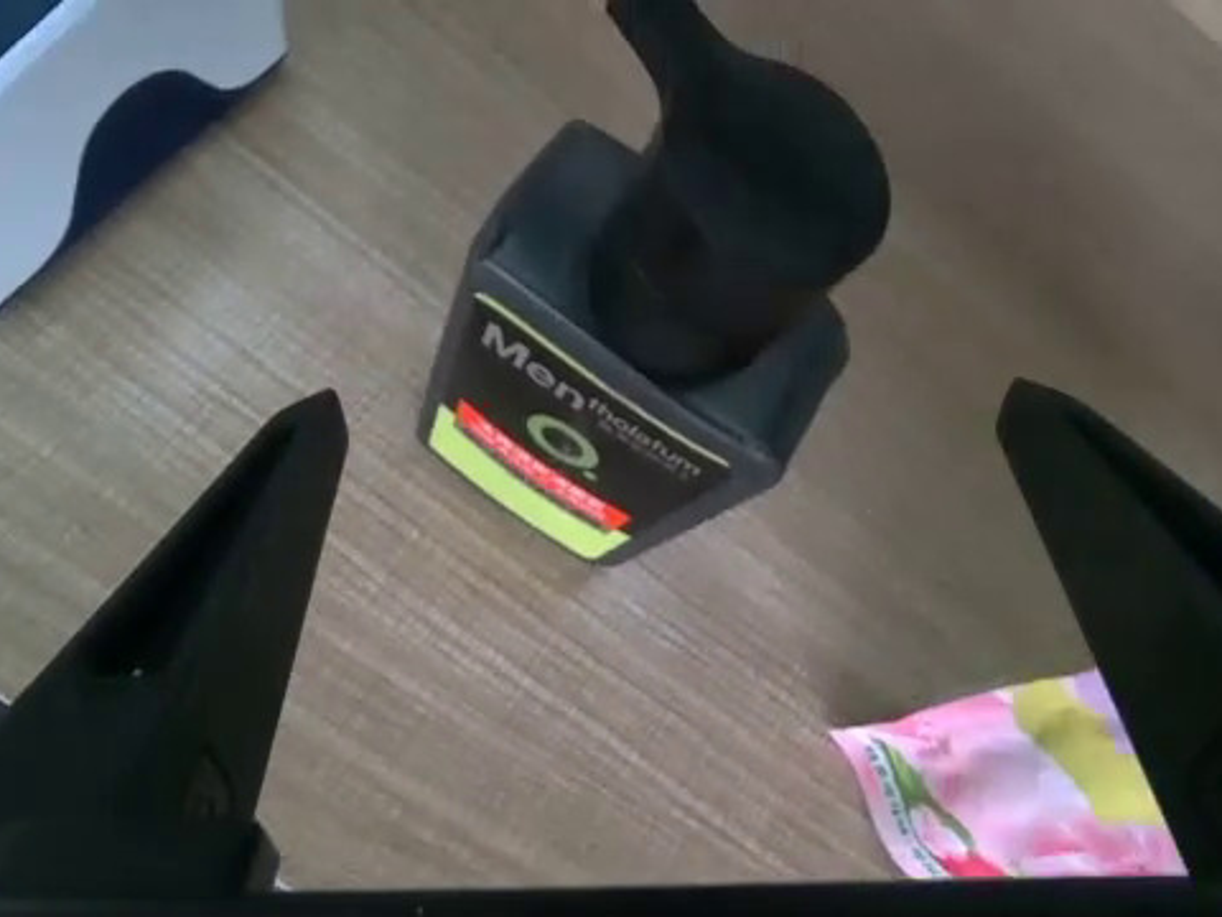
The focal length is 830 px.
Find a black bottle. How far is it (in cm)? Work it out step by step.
Location: (642, 355)
Endpoints: (502, 202), (829, 389)
Apparent span = √((829 - 502)² + (389 - 202)²) = 377 px
Actual span ≈ 6.4 cm
Distance from the camera = focal length × actual span / apparent span = 830 × 6.4 / 377 = 14.1 cm
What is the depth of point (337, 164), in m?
0.228
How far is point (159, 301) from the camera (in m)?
0.204
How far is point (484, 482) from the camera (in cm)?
20.7
